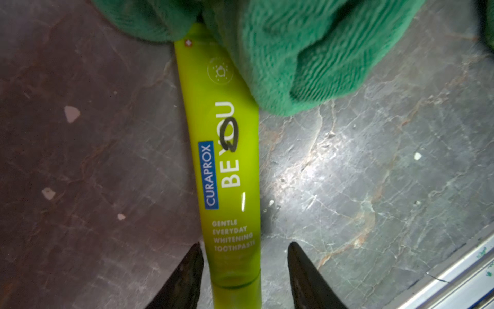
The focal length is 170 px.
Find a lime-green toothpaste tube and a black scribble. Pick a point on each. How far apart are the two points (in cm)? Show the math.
Lime-green toothpaste tube: at (227, 165), depth: about 8.8 cm
Black scribble: at (231, 134), depth: about 8.7 cm
Offset in the image plane: about 1.5 cm
Depth offset = 8.8 - 8.7 = 0.1 cm
Straight-line distance = sqrt(offset in the image plane^2 + depth offset^2) = sqrt(1.5^2 + 0.1^2) = 1.5 cm
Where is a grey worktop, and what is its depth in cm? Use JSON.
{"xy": [374, 174], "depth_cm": 11.5}
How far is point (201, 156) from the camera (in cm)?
8.7
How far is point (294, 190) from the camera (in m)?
0.114
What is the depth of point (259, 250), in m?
0.100
